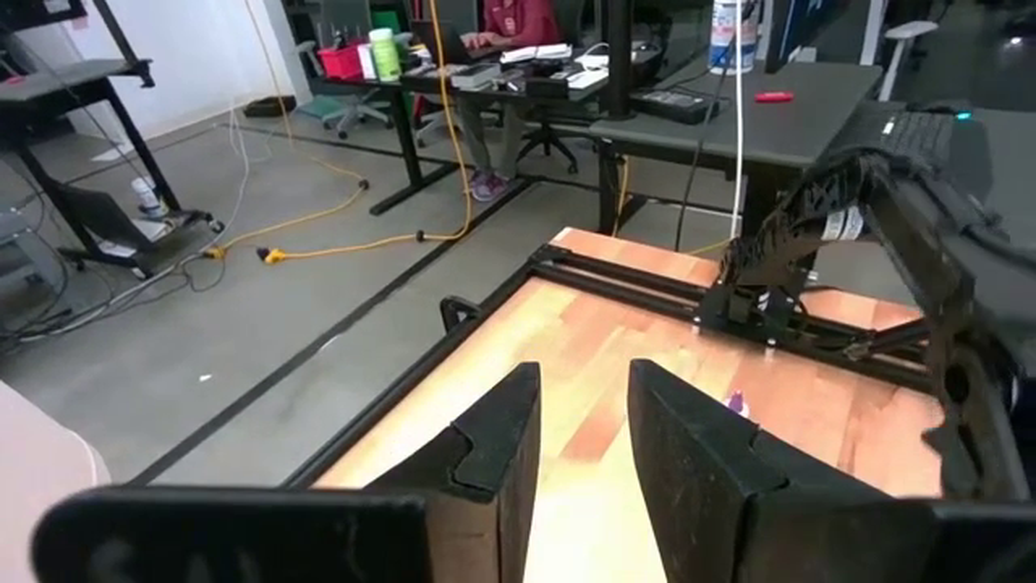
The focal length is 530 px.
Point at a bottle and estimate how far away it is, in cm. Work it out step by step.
Pixel: (152, 204)
Edges: (137, 177), (158, 217)
Apparent size = sqrt((158 - 137)^2 + (217 - 177)^2) = 45 px
Actual size ≈ 28.1 cm
Distance from the camera = focal length * actual size / apparent size = 530 * 28.1 / 45 = 331.0 cm
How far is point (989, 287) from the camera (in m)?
0.248
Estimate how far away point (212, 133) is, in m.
4.844
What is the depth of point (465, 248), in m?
2.779
